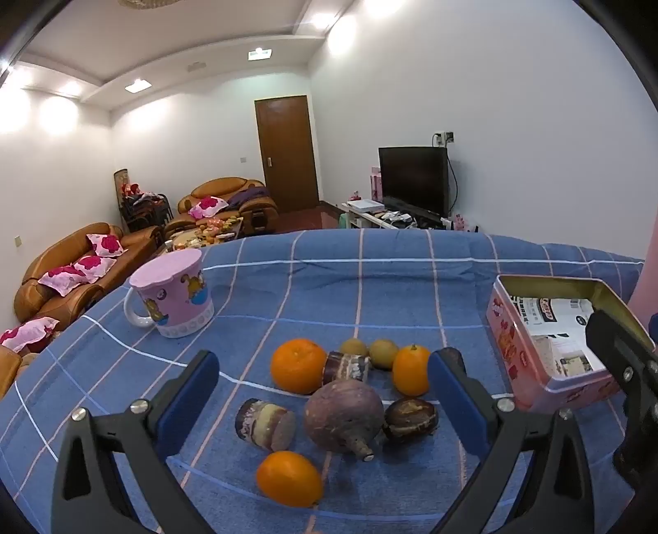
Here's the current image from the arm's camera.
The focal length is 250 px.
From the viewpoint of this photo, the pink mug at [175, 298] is 249 millimeters away.
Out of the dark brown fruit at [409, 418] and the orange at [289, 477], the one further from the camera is the dark brown fruit.
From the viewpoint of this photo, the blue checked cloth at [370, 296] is 288 millimeters away.
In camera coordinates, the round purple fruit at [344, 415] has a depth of 125 millimeters.
